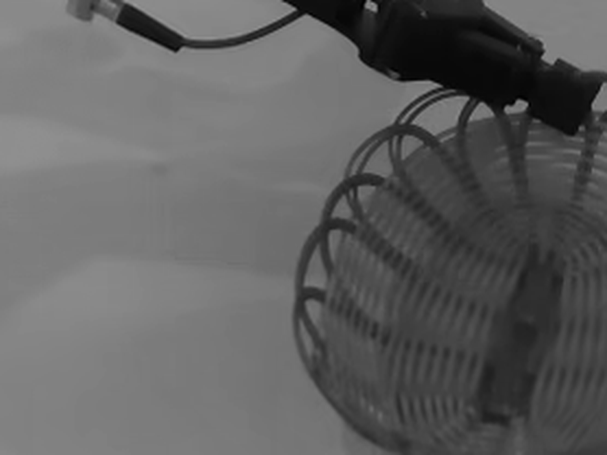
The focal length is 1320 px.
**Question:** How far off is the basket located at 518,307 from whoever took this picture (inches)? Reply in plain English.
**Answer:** The camera is separated from the basket located at 518,307 by 16.3 inches.

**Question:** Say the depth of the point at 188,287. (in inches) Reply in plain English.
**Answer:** From the lens, the point at 188,287 is about 18.7 inches away.

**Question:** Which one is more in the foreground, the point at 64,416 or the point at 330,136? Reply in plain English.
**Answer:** Of the point at 64,416 and the point at 330,136, nearest the camera position is the point at 64,416.

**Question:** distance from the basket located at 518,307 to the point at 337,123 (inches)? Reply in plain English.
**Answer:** The actual distance between the basket located at 518,307 and the point at 337,123 is close to 7.3 inches.

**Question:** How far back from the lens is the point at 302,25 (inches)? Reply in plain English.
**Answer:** The camera's distance to the point at 302,25 comes out to 26.7 inches.

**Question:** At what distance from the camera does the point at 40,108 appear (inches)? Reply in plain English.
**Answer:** The estimated depth of the point at 40,108 from the camera is 24.3 inches.

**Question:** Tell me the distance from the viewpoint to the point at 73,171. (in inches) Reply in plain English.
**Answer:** The photo places the point at 73,171 at a depth of 22.0 inches.

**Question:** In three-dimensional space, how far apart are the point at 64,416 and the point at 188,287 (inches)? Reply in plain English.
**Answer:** The point at 64,416 and the point at 188,287 sit about 3.0 inches from each other.

